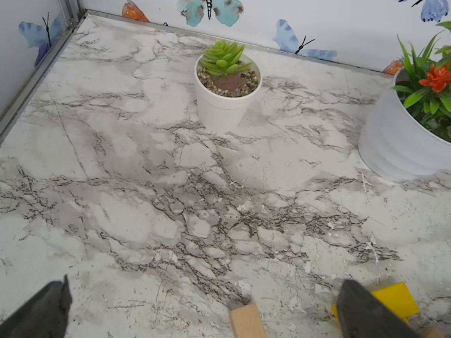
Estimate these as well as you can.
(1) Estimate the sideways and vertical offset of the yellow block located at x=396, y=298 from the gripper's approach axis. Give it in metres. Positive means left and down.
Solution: (-0.223, 0.203)
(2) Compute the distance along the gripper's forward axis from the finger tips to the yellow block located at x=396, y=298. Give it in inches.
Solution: 5.3
